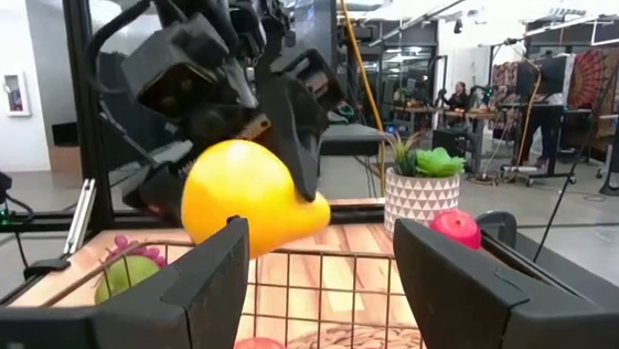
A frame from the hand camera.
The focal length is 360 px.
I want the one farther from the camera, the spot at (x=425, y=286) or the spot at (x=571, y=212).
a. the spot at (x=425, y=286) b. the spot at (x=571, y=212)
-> b
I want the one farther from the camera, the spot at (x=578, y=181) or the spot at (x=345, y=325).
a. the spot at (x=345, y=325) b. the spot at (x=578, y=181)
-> b
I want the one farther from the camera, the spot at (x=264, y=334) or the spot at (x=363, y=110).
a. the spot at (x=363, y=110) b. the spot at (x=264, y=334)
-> a
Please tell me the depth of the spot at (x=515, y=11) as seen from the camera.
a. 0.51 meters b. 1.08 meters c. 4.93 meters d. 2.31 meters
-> c
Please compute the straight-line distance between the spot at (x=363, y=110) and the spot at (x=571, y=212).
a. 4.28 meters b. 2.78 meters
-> b
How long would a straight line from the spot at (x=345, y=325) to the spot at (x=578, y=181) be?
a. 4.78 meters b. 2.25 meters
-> a
